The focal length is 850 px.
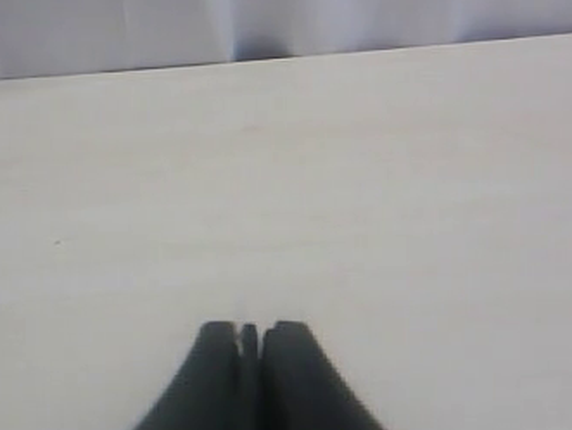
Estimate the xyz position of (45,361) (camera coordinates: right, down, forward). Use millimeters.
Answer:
(-115, 70, 406)

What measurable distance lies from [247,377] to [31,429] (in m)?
0.301

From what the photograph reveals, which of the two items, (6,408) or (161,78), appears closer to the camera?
(6,408)

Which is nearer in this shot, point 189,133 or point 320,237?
point 320,237

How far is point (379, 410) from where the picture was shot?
374mm

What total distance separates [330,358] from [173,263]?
114mm

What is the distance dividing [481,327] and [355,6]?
33.0 cm

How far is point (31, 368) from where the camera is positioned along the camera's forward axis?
1.322ft

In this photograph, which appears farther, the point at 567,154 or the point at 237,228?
the point at 567,154

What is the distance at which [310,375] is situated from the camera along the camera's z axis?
0.327 ft

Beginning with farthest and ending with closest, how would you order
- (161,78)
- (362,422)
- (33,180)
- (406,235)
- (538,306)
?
(161,78) → (33,180) → (406,235) → (538,306) → (362,422)

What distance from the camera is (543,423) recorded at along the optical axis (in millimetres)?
365

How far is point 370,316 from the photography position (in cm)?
42.4

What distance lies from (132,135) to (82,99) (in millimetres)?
75

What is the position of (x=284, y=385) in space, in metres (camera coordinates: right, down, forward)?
(0.000, 0.019, 0.097)

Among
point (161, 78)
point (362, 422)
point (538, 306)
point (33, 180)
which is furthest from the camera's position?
point (161, 78)

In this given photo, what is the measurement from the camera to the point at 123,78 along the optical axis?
66.4 cm

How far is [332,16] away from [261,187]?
0.203 metres

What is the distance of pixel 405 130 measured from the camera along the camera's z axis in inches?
22.72

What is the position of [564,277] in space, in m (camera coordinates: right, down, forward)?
(0.143, 0.032, 0.443)

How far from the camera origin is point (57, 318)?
431 millimetres

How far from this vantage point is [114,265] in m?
0.466

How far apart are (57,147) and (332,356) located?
0.896 ft
